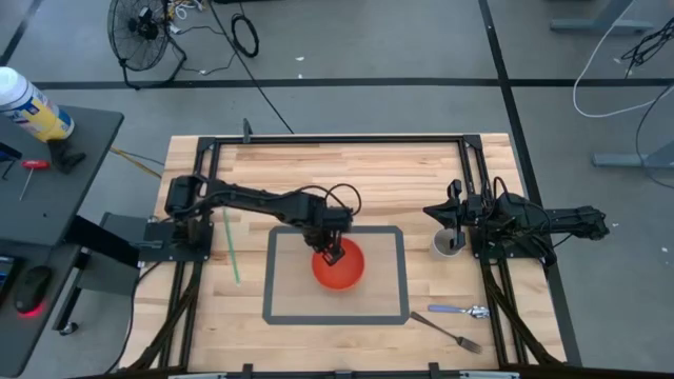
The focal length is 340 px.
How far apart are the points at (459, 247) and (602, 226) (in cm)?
42.9
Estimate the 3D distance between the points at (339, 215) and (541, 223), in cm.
52.4
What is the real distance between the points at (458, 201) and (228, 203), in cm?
56.3
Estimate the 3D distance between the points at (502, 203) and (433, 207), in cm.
16.1
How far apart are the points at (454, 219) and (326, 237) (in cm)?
33.0
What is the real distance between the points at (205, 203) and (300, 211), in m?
0.195
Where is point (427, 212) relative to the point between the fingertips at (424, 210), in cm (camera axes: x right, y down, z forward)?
0.4, 0.5, -0.4
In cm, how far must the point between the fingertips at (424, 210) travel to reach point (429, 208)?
1.1
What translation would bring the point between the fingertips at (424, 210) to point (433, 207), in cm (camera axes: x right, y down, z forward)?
2.0, -0.6, -0.5
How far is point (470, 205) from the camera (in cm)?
79.6
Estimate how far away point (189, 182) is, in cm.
70.5
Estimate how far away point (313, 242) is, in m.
0.880
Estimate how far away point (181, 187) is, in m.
0.694
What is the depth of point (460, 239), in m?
0.804
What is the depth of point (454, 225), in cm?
84.5
